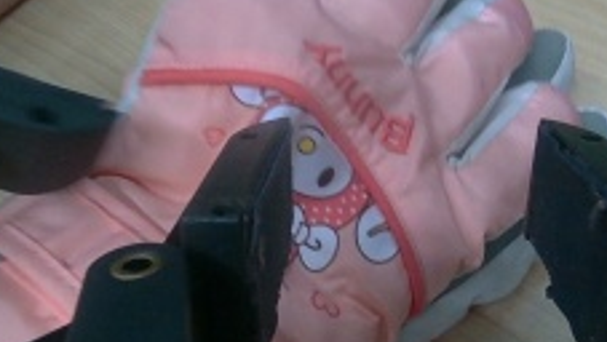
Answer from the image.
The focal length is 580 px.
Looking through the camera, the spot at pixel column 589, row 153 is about 8.4 cm away.
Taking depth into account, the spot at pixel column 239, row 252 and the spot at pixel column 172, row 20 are 7.9 cm apart.
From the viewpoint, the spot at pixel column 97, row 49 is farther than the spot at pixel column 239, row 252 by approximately 20.9 cm.
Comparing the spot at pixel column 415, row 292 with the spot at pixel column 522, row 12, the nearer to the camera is the spot at pixel column 415, row 292.
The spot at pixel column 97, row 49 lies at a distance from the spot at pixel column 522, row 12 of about 19.7 cm.
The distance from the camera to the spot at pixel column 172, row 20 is 13.3 cm.
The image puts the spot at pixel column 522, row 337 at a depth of 17.1 cm.
